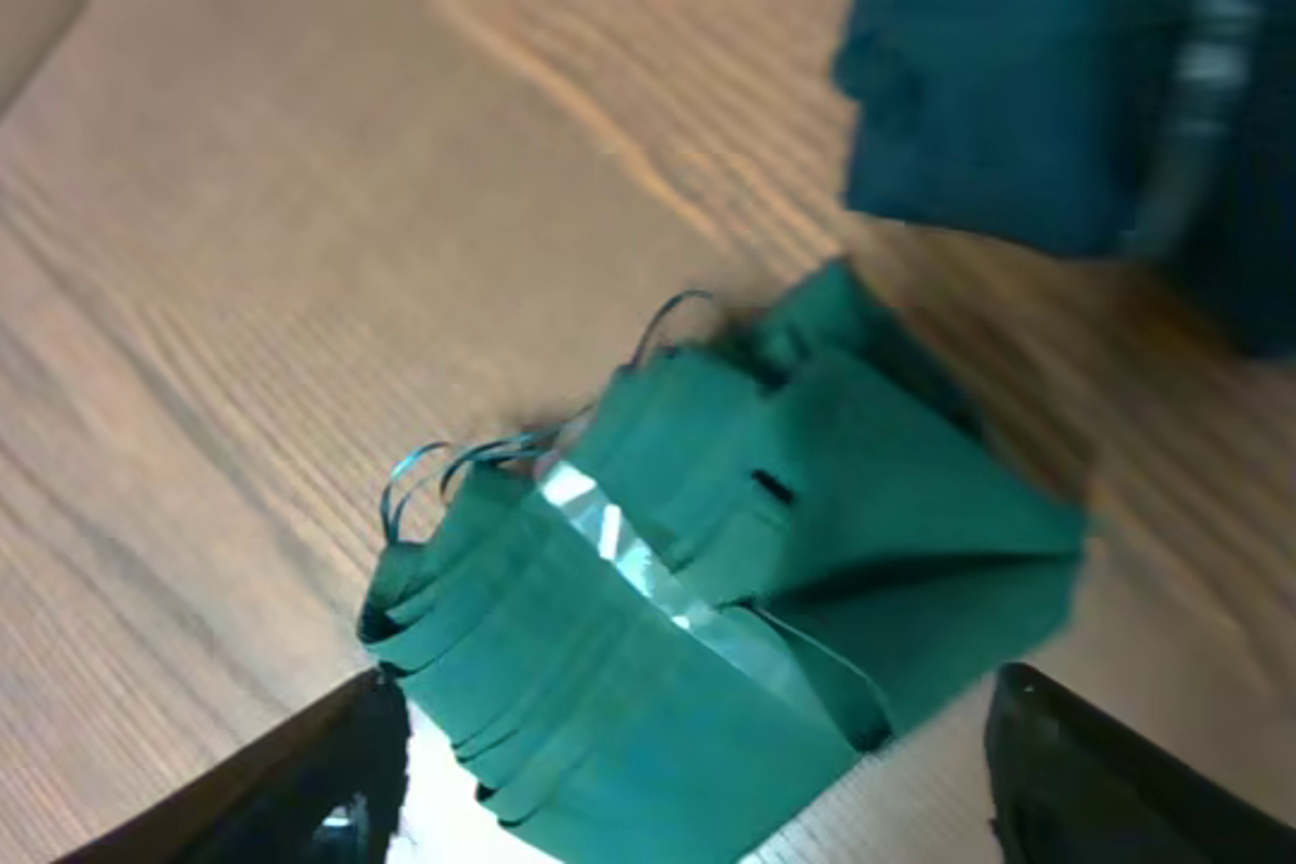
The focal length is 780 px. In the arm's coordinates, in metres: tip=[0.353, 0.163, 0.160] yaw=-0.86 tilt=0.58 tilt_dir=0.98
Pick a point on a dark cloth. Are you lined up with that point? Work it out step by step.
Dark cloth: at (1014, 87)
Going straight down, the gripper lands at: (750, 602)
Offset right in the picture ≈ 0.074 m
Offset up in the picture ≈ 0.142 m
Picture right, in the arm's axes = (cos(yaw), sin(yaw)) = (cos(-0.86), sin(-0.86)) = (0.652, -0.758)
Picture up, in the arm's axes = (-sin(yaw), cos(yaw)) = (0.758, 0.652)
Move = offset right × picture right + offset up × picture up = 0.074 × (0.652, -0.758) + 0.142 × (0.758, 0.652) = (0.156, 0.036) m
Goal = tip + move = (0.353, 0.163) + (0.156, 0.036) = (0.509, 0.199) m
Distance to move = √(0.156² + 0.036²) = 0.160 m
Lined up (within 0.02 m)? 0.160 ≥ 0.02, so no
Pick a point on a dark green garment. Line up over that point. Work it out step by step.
Dark green garment: at (783, 454)
Going straight down, the gripper lands at: (750, 602)
Offset right in the picture ≈ 0.010 m
Offset up in the picture ≈ 0.039 m
Picture right, in the arm's axes = (cos(yaw), sin(yaw)) = (cos(-0.86), sin(-0.86)) = (0.652, -0.758)
Picture up, in the arm's axes = (-sin(yaw), cos(yaw)) = (0.758, 0.652)
Move = offset right × picture right + offset up × picture up = 0.010 × (0.652, -0.758) + 0.039 × (0.758, 0.652) = (0.036, 0.018) m
Goal = tip + move = (0.353, 0.163) + (0.036, 0.018) = (0.389, 0.181) m
Distance to move = √(0.036² + 0.018²) = 0.040 m
Lined up to begin with (within 0.02 m)? 0.040 ≥ 0.02, so no
